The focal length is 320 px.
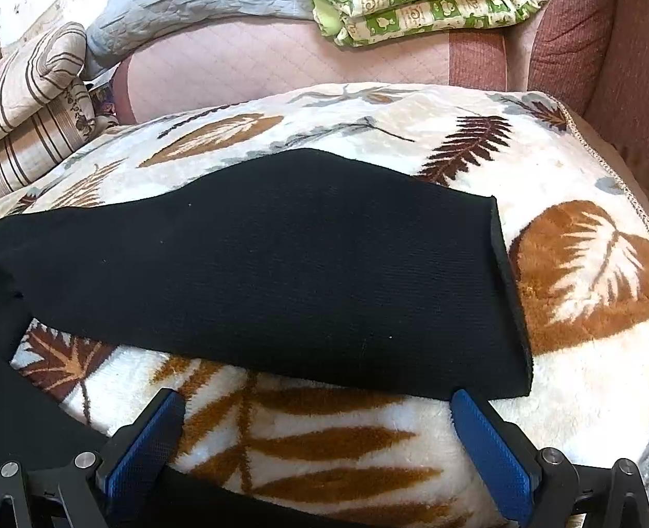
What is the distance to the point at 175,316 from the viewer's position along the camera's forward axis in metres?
0.12

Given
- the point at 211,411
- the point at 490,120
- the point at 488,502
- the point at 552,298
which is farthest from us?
the point at 490,120

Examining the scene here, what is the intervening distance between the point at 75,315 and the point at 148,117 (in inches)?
22.35

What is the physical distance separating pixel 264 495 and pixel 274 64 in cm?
55.1

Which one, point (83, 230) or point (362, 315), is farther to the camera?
point (83, 230)

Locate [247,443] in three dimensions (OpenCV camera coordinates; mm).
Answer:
(-26, 59, 92)

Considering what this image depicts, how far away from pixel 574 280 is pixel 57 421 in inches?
10.35

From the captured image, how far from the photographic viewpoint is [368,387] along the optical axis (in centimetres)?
10.3

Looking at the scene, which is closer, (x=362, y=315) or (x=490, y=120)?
(x=362, y=315)

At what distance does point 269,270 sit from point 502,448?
4.14 inches

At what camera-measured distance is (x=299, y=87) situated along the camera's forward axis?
463 millimetres

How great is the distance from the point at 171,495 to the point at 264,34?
22.69 inches

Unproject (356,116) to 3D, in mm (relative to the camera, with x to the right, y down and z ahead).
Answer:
(31, -145, 288)

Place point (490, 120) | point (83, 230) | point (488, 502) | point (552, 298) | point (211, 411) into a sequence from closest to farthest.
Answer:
point (488, 502)
point (211, 411)
point (552, 298)
point (83, 230)
point (490, 120)

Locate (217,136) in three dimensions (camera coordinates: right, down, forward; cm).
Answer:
(-11.7, -14.5, 32.3)

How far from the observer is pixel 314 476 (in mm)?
83

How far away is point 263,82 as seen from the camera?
1.541 feet

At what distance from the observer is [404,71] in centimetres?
41.4

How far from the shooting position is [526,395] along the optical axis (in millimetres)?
93

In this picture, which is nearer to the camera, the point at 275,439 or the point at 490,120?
the point at 275,439

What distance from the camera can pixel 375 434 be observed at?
0.09 metres

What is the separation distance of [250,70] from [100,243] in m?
0.43

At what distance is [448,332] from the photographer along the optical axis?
108 millimetres
